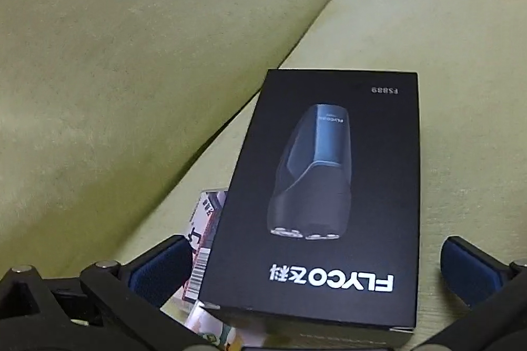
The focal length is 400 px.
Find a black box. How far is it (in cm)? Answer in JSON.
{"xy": [322, 204], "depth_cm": 15.0}
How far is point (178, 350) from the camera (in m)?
0.06
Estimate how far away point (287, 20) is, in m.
0.47
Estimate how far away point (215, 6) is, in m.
0.40
